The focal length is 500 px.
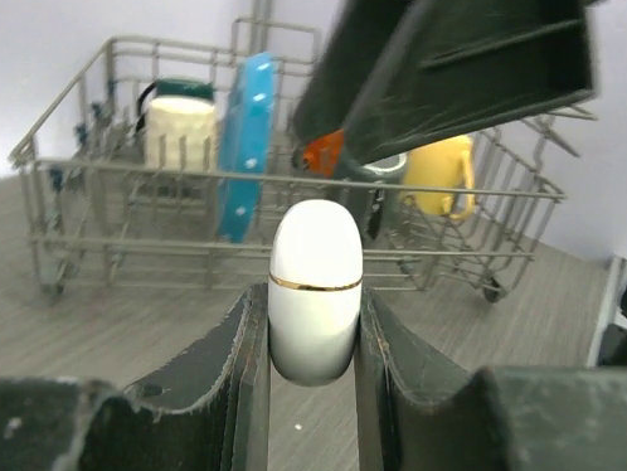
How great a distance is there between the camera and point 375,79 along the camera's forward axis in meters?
0.152

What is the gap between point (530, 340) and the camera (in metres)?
0.540

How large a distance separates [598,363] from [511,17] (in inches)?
19.21

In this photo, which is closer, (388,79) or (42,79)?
(388,79)

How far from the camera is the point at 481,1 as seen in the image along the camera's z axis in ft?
0.482

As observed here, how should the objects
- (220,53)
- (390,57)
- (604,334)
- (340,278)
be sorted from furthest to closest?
1. (220,53)
2. (604,334)
3. (390,57)
4. (340,278)

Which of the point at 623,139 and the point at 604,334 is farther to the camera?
the point at 623,139

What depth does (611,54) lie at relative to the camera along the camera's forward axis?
65.1 centimetres

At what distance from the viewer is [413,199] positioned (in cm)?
64.0

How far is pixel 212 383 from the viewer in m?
0.077

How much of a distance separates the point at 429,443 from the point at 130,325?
1.499 ft

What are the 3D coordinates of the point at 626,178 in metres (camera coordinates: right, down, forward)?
(0.450, -0.082, 0.694)

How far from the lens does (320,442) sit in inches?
15.32

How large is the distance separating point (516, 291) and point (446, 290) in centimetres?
9.9

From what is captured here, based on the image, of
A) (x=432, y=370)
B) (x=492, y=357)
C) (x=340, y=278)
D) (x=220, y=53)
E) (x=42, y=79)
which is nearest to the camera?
(x=432, y=370)

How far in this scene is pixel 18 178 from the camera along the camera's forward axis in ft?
2.118

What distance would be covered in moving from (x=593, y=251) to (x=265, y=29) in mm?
698

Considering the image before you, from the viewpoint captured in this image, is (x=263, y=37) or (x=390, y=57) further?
(x=263, y=37)

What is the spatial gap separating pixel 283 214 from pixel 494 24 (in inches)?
21.20

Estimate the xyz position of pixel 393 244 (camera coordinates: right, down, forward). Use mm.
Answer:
(98, 12, 606)

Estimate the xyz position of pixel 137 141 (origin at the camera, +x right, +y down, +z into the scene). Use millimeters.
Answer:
(-252, -134, 713)

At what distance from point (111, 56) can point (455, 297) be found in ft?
1.926

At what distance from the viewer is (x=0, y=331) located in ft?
1.411
